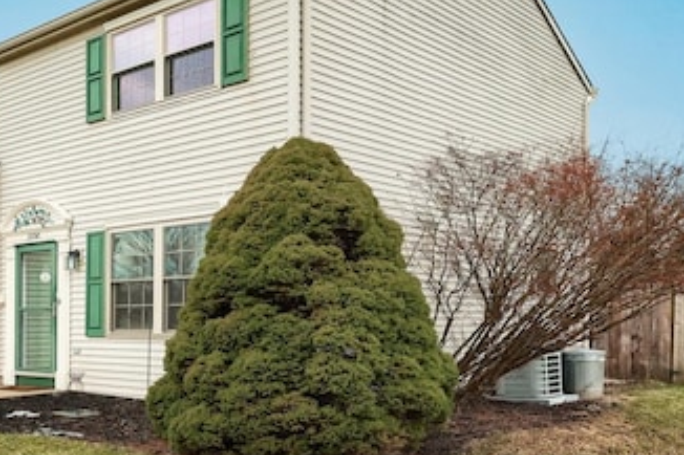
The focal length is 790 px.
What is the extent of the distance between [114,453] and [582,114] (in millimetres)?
10562

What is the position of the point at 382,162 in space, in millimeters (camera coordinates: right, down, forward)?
(512, -828, 9976)

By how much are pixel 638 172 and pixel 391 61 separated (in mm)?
3353

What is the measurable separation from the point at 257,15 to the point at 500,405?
580 centimetres

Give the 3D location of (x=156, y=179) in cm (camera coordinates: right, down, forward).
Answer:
(-247, -65, 1044)

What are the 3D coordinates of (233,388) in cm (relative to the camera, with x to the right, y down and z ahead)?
(-91, 135, 665)

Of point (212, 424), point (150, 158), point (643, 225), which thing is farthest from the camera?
point (150, 158)

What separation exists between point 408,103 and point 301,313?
436 cm

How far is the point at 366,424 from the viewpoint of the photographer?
6.44m

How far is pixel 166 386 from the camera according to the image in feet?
23.8

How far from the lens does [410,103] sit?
10.5 metres

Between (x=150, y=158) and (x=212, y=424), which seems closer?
(x=212, y=424)

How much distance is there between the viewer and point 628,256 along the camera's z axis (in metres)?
8.86

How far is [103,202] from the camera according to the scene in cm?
1113

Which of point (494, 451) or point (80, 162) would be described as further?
point (80, 162)

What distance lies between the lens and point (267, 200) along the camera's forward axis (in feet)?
24.7

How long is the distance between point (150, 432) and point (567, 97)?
9.37m

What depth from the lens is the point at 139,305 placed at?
35.1 feet

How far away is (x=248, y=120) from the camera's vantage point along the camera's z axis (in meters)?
9.37

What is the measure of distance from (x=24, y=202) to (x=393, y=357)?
311 inches

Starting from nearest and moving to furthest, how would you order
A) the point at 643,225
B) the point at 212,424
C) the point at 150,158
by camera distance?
the point at 212,424, the point at 643,225, the point at 150,158

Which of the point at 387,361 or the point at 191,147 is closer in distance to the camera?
the point at 387,361

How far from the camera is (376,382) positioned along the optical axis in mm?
6677
